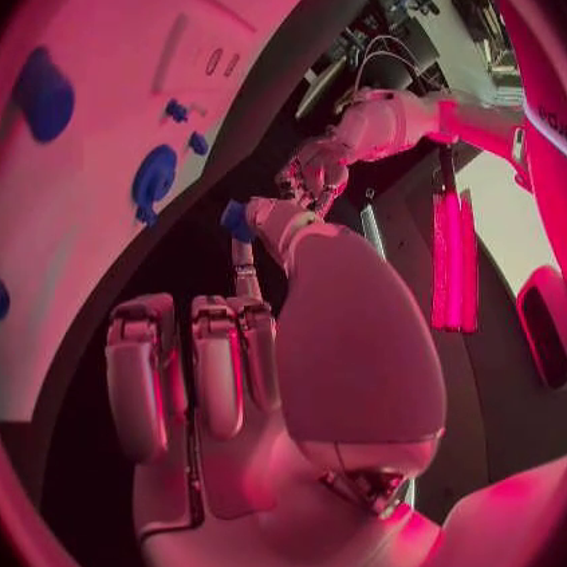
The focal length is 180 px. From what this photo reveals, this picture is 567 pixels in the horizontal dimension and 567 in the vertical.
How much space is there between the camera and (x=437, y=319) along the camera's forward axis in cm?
40.7

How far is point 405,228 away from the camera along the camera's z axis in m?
1.91

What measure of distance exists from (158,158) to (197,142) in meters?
0.07

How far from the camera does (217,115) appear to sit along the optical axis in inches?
8.25

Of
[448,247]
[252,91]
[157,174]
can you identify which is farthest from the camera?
[448,247]

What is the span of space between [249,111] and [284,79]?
0.419 ft

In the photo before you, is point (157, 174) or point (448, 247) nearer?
point (157, 174)

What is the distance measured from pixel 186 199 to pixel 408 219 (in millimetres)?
2440

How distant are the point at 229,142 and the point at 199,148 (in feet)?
0.61

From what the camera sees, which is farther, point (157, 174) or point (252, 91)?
point (252, 91)

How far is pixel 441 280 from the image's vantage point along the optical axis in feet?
1.36

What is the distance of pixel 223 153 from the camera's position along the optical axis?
0.35 m

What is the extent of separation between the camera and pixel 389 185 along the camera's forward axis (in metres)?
2.38

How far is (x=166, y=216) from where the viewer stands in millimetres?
275

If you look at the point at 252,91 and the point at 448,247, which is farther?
the point at 448,247

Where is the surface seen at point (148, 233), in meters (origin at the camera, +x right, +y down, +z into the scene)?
(-0.214, -0.061, 0.235)

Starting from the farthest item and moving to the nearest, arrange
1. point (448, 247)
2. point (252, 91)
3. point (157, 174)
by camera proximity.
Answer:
point (448, 247) → point (252, 91) → point (157, 174)

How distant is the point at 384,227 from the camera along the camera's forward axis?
223.9cm

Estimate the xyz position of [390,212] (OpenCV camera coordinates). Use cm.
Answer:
(151.9, -80.1, 221.6)

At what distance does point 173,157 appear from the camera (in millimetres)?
158

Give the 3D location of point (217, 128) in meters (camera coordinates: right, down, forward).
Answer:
(-0.107, -0.200, 0.239)

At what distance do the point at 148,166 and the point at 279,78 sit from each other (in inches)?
13.30

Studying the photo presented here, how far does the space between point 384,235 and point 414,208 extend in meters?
0.51
